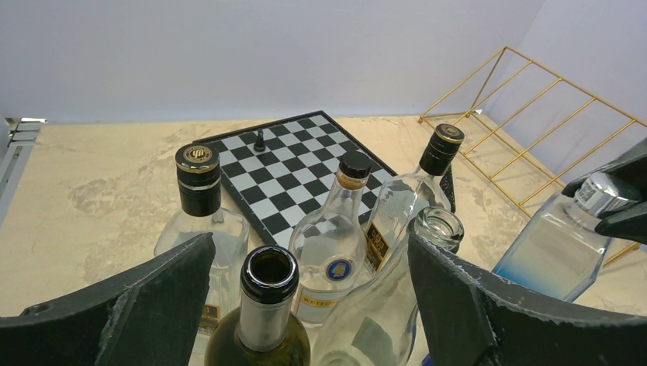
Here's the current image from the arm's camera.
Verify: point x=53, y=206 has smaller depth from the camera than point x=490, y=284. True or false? False.
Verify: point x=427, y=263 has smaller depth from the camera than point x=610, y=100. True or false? True.
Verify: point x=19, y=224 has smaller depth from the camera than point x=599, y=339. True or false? False.
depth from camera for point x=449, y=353 10.5 centimeters.
